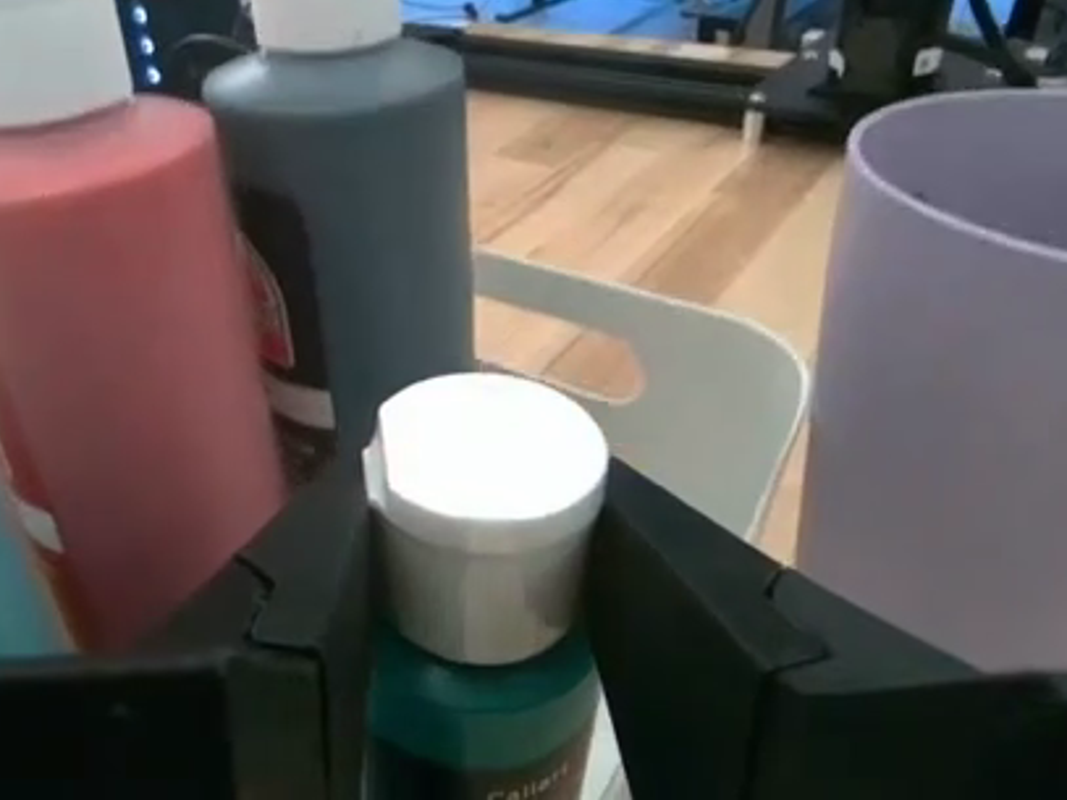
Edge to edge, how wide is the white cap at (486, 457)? ~2.3cm.
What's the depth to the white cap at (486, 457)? ~9.3cm.
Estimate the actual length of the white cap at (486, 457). ~3.3cm.
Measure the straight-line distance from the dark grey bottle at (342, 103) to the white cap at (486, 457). ~9.1cm.
